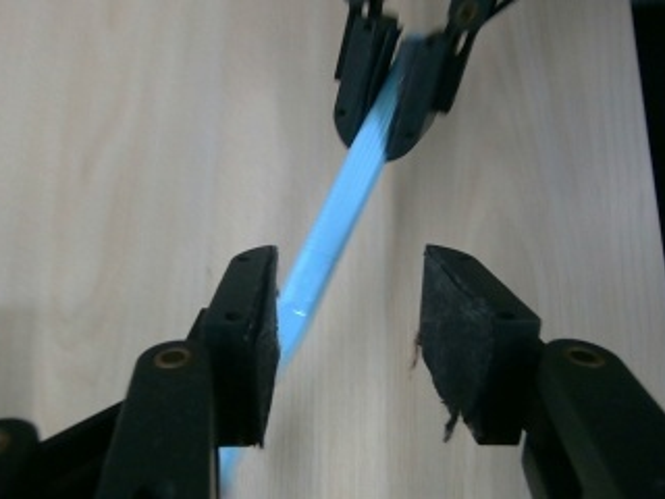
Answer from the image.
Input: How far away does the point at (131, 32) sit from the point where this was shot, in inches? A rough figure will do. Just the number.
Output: 10
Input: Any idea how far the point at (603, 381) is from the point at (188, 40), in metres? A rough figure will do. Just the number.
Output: 0.25
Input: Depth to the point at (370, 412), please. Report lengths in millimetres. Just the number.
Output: 180
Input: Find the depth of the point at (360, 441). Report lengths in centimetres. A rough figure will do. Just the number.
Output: 18
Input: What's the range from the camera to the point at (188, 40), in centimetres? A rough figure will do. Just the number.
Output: 24
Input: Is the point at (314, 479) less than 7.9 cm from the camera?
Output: no
